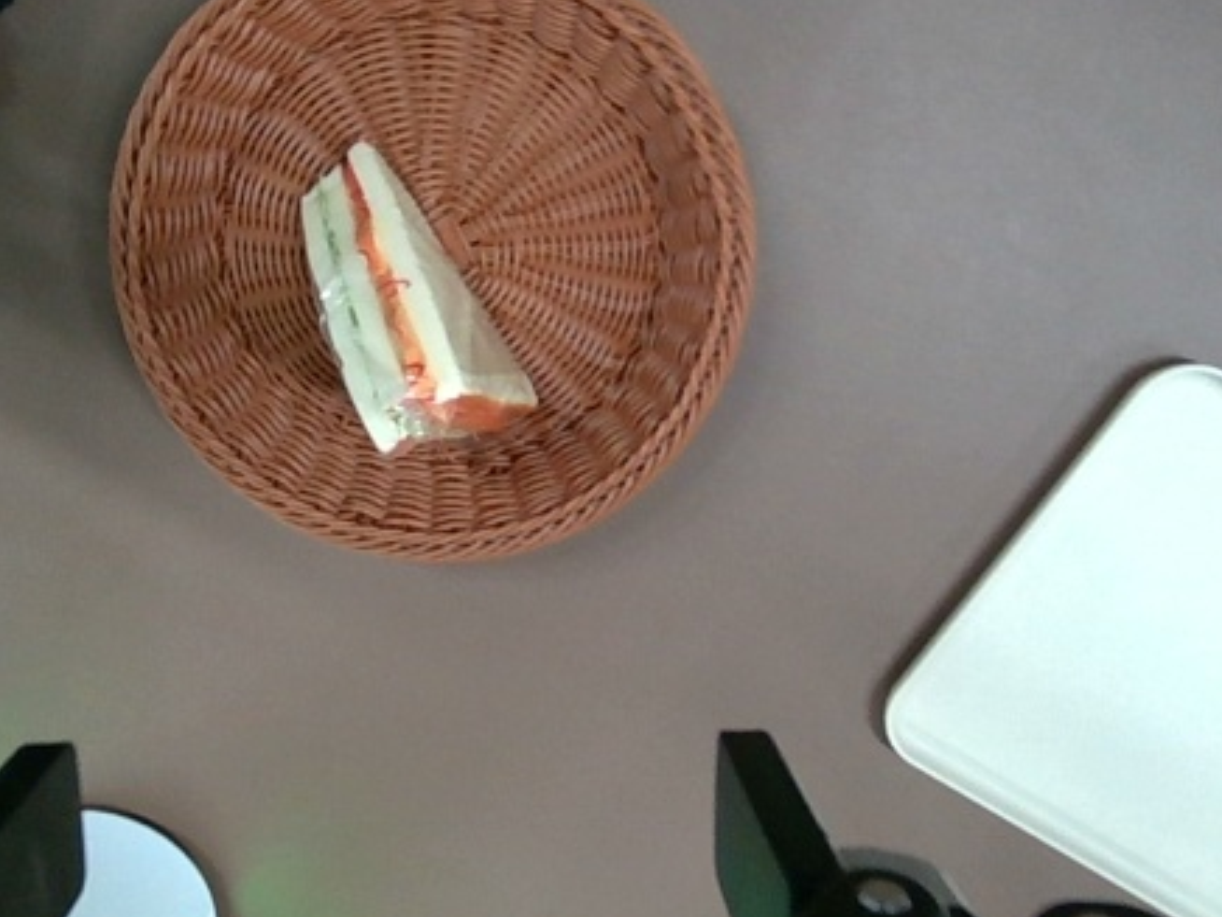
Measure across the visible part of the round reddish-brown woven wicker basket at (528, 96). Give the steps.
Real size: about 29.0 cm
Edges: (113, 239), (752, 239)
Size in the image = 752 - 113 = 639 px
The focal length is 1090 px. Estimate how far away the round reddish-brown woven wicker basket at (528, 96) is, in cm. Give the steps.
Distance = focal length * real size / size in the image = 1090 * 29.0 / 639 = 49.5 cm
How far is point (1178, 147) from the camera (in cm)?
52.6
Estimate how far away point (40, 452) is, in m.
0.586
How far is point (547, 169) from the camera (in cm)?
51.7
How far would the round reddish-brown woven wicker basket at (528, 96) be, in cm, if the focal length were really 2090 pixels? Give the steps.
Distance = focal length * real size / size in the image = 2090 * 29.0 / 639 = 94.9 cm
